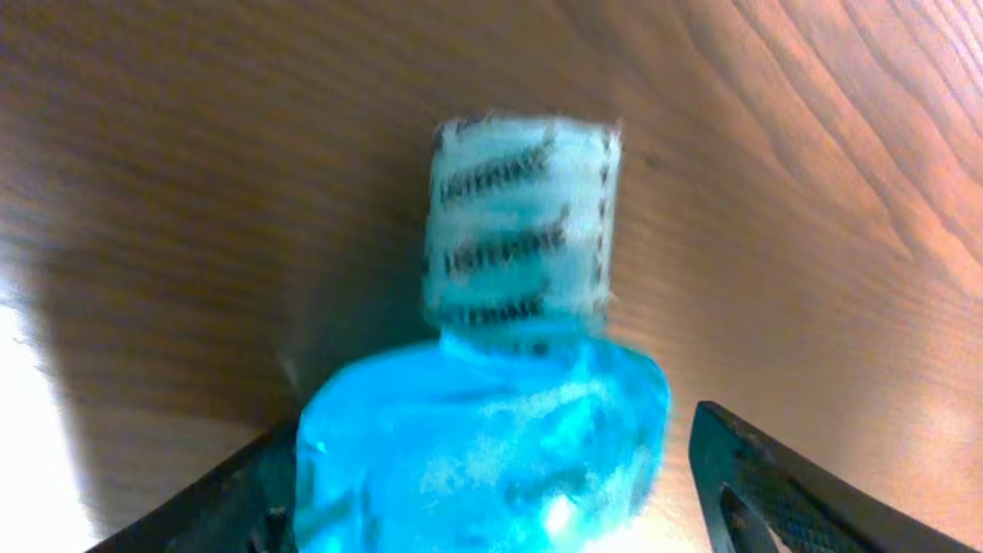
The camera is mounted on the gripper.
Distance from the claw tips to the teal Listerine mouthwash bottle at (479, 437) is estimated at 17 mm.
